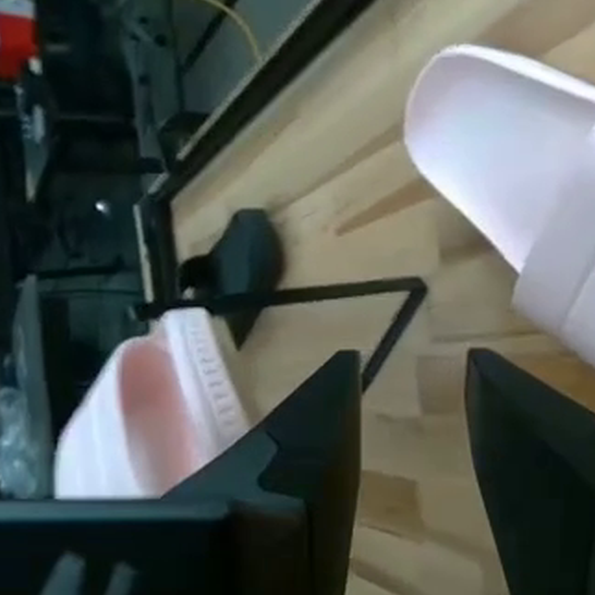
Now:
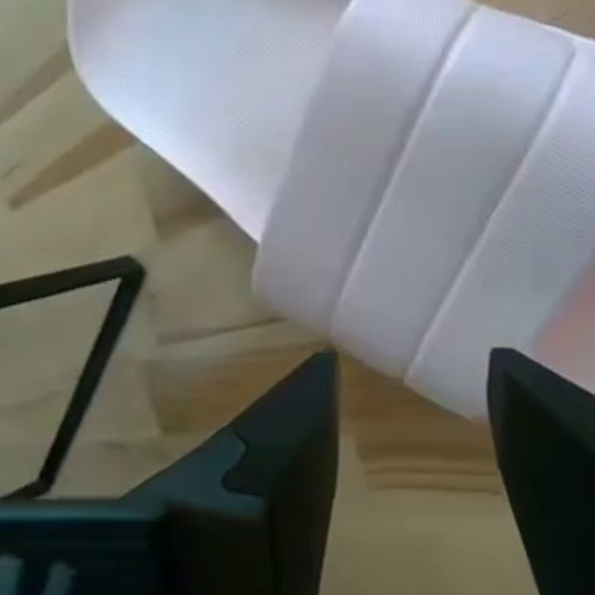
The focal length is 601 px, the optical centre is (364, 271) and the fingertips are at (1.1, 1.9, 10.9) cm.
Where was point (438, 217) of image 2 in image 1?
out of view
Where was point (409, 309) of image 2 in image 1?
out of view
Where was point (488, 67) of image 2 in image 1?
out of view
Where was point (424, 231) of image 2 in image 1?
out of view
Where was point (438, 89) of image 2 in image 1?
out of view
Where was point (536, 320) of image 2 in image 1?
out of view
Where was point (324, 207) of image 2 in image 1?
[566, 251]
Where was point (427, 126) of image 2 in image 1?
out of view
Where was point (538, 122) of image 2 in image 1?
out of view
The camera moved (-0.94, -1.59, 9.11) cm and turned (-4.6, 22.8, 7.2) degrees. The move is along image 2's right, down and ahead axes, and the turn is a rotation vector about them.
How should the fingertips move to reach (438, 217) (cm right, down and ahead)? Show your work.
In image 1: out of view, so can't triangulate
Estimated depth ≈ 13.1 cm
Right of the camera = (x - centre x) × depth / focal length = (438 - 364) × 13.1 / 601 = 1.6 cm
Down from the camera = (y - centre y) × depth / focal length = (217 - 271) × 13.1 / 601 = -1.2 cm
From the fingertips = (right, down, depth) - fingertips = (1.6, -1.2, 13.1) - (1.1, 1.9, 10.9) = (0.5, -3.1, 2.2) cm
Would the fingertips close on that exact spot? no
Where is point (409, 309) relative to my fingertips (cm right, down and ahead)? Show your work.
In image 1: out of view, so can't triangulate
Estimated depth ≈ 14.3 cm
Right of the camera = (x - centre x) × depth / focal length = (409 - 364) × 14.3 / 601 = 1.1 cm
Down from the camera = (y - centre y) × depth / focal length = (309 - 271) × 14.3 / 601 = 0.9 cm
From the fingertips = (right, down, depth) - fingertips = (1.1, 0.9, 14.3) - (1.1, 1.9, 10.9) = (0.0, -1.0, 3.4) cm
Would the fingertips close on that exact spot? no
